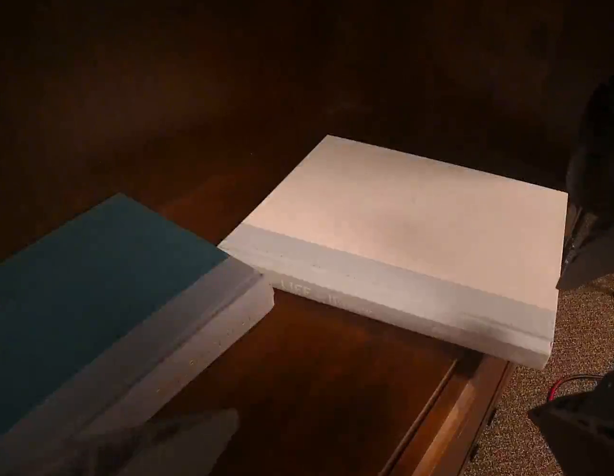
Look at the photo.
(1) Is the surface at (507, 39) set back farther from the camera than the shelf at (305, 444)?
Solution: Yes.
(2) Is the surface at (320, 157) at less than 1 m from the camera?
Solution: Yes.
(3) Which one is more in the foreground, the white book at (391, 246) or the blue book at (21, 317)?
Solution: blue book
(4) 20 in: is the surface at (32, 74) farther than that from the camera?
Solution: No.
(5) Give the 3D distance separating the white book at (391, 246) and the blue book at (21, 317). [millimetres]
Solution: 247
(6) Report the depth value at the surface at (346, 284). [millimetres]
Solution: 312
